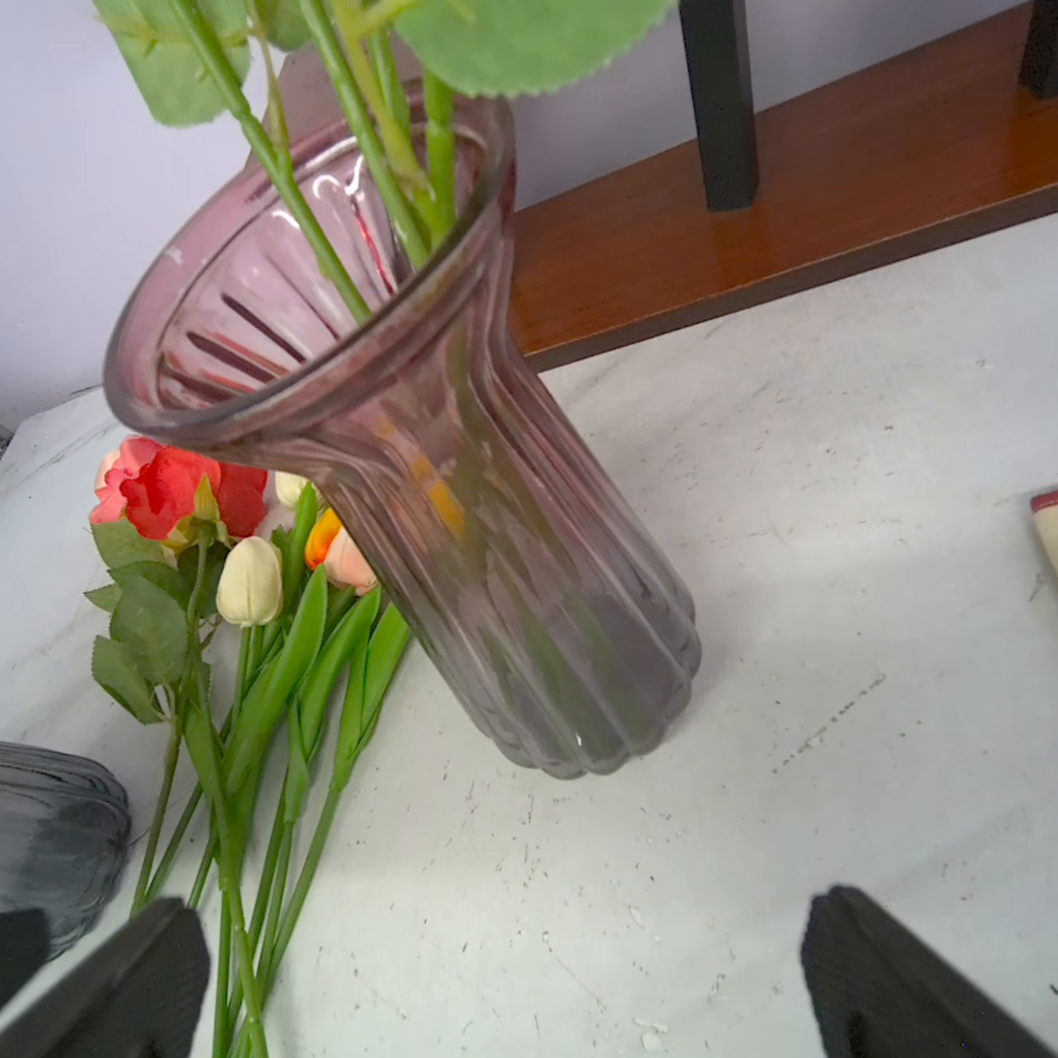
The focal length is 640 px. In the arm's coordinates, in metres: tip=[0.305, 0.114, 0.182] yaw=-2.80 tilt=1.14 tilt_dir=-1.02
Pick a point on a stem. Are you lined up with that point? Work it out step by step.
Stem: pixel (276, 160)
Spot straight below the gripper: (704, 1008)
Gap right in the image ≈ -0.035 m
Gap up in the image ≈ 0.147 m
Image right, in the arm's axes = (cos(yaw), sin(yaw)) = (cos(-2.80), sin(-2.80)) = (-0.942, -0.335)
Image up, in the arm's axes = (-sin(yaw), cos(yaw)) = (0.335, -0.942)
Move = gap right · image right + gap up · image up = -0.035 · (-0.942, -0.335) + 0.147 · (0.335, -0.942) = (0.082, -0.127) m
Goal = tip + move = (0.305, 0.114) + (0.082, -0.127) = (0.387, -0.013) m
Length of the move = √(0.082² + (-0.127)²) = 0.151 m
Lined up (within 0.02 m)? 0.151 ≥ 0.02, so no
